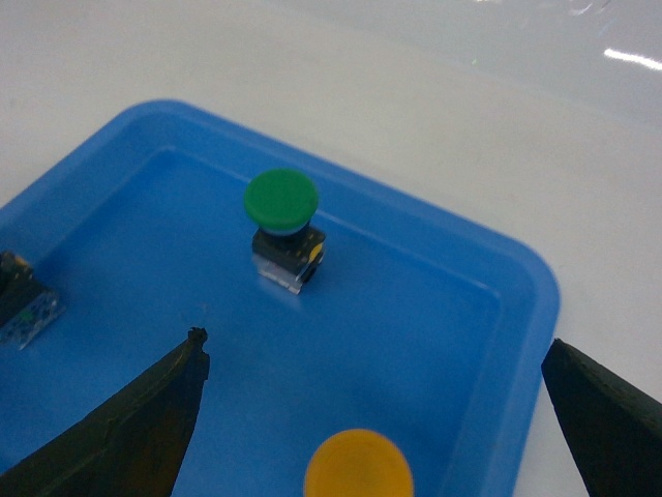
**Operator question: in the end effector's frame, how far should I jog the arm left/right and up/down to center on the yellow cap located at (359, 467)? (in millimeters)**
Shift 1mm to the left and 70mm down.

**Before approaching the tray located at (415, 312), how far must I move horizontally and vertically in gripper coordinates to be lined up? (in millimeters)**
The gripper should go 39mm to the right and 94mm down.

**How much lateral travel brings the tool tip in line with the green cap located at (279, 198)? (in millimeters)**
From here, 40mm to the left.

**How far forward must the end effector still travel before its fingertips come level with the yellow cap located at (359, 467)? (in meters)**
Approximately 0.014m.

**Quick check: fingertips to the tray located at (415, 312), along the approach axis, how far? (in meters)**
0.137m in the pointing direction.

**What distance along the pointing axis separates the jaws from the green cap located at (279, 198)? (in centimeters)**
I'd say 12.4cm.

